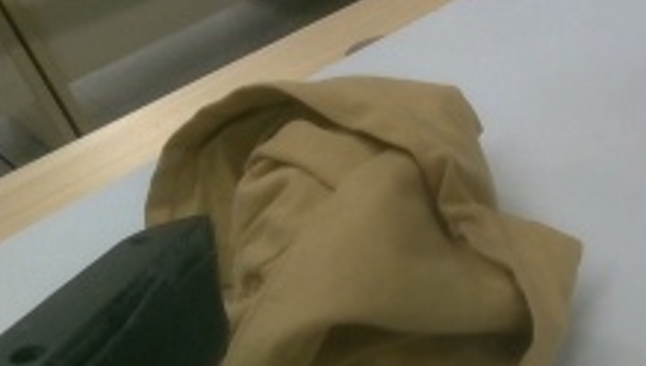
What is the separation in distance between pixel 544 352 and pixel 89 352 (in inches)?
6.22

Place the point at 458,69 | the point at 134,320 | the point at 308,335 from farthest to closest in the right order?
the point at 458,69
the point at 308,335
the point at 134,320

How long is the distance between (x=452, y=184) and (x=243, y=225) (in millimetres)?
76

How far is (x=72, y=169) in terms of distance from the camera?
1.451ft

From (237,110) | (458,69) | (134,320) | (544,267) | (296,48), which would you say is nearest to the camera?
(134,320)

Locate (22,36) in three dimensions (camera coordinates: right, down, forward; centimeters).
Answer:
(-57.1, -28.2, 137.8)

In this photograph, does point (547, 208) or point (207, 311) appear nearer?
point (207, 311)

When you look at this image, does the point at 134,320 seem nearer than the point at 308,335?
Yes

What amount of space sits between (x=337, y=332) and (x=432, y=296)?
31 mm

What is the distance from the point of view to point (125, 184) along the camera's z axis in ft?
1.25

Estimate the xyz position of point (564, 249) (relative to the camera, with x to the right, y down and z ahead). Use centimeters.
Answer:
(9.0, 2.5, 22.7)

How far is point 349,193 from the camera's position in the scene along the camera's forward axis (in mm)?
211

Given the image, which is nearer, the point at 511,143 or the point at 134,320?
the point at 134,320

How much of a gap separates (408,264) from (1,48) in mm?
1360

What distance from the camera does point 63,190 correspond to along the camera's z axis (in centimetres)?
42.5

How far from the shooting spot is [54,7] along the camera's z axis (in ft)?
4.57

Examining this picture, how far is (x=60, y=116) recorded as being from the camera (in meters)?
1.48

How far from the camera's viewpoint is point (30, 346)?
67 millimetres

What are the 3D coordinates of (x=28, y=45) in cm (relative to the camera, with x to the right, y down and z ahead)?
(-56.5, -26.8, 138.8)

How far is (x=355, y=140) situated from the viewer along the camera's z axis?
0.24 m

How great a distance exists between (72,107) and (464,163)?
1388 mm

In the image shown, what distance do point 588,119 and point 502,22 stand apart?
0.13 meters

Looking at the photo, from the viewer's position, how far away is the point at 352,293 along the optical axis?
176 millimetres
